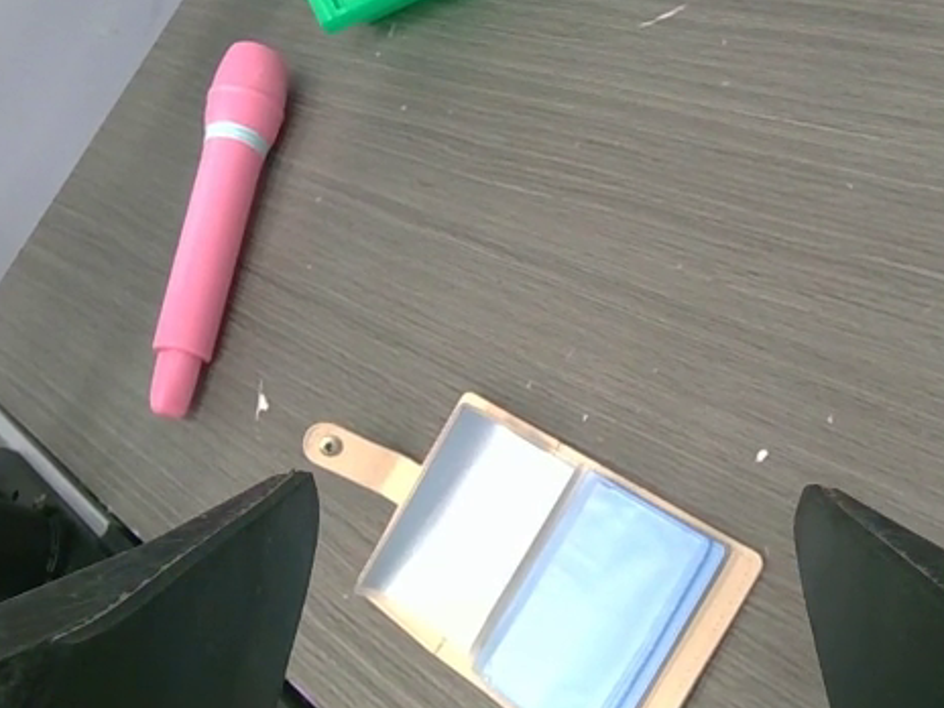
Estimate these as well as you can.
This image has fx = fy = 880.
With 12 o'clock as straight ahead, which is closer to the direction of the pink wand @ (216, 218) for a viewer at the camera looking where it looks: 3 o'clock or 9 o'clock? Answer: 9 o'clock
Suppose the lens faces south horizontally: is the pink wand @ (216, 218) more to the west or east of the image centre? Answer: east
